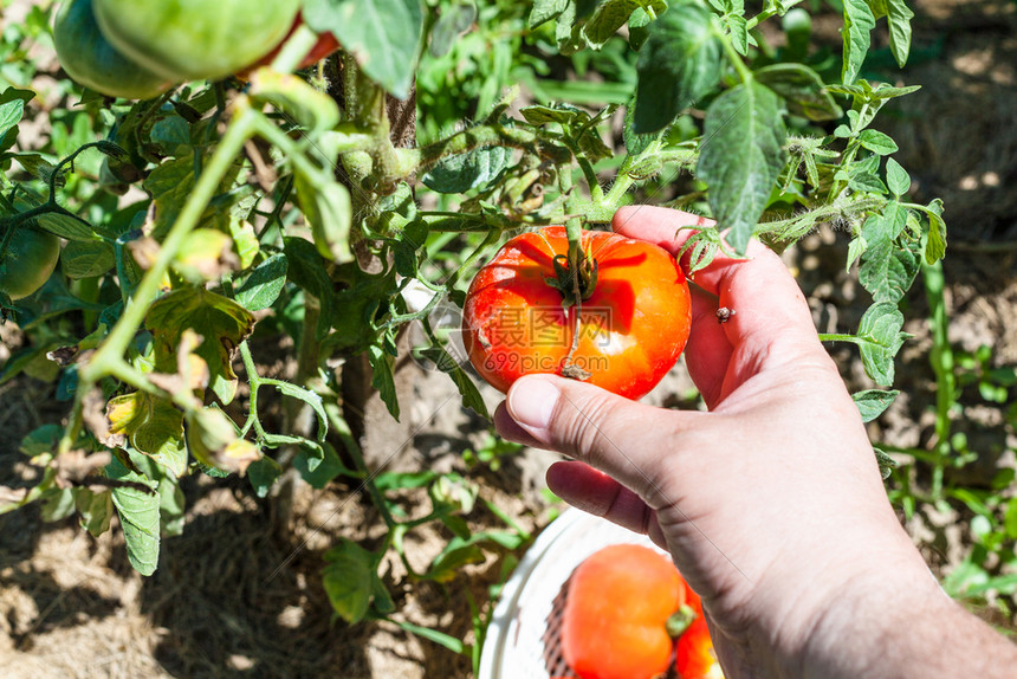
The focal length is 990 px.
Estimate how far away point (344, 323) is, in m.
0.433
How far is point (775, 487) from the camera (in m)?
0.393
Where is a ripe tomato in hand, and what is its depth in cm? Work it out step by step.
Position in the image: (607, 316)
Endpoints: (465, 314), (690, 314)
Span in the image = 690 - 465 = 225 px
True span: about 9.2 cm
Depth = focal length * true span / span in the image = 990 * 9.2 / 225 = 40.5 cm
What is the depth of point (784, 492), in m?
0.393
